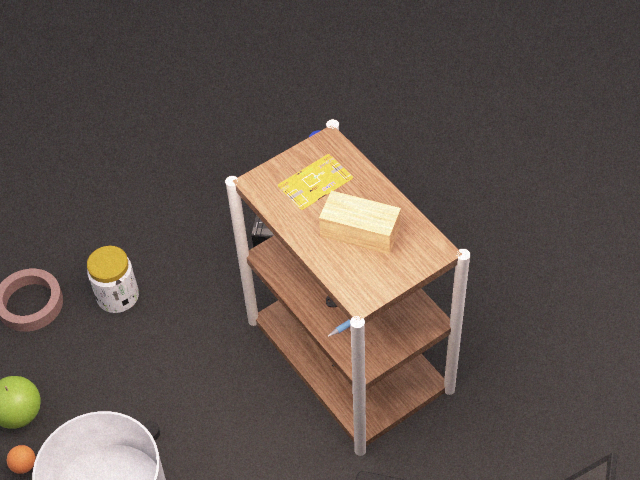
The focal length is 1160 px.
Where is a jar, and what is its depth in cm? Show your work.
Location: (112, 279)
Endpoints: (102, 247), (123, 310)
Span in pixels = √((123 − 102)² + (310 − 247)²) = 66 px
Physical span ≈ 10.7 cm
Depth = focal length × physical span / span in pixels = 1160 × 10.7 / 66 = 188.1 cm
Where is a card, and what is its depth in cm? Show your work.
Location: (315, 181)
Endpoints: (289, 197), (341, 166)
Span in pixels = √((341 − 289)² + (197 − 166)²) = 61 px
Physical span ≈ 8.3 cm
Depth = focal length × physical span / span in pixels = 1160 × 8.3 / 61 = 157.8 cm
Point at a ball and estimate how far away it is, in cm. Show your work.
Location: (21, 459)
Endpoints: (8, 465), (33, 453)
Span in pixels = √((33 − 8)² + (465 − 453)²) = 28 px
Physical span ≈ 3.8 cm
Depth = focal length × physical span / span in pixels = 1160 × 3.8 / 28 = 157.4 cm
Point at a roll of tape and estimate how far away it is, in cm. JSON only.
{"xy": [37, 317], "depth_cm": 178.3}
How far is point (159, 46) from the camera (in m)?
2.17
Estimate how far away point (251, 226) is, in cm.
190.3
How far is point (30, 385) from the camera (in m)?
1.67
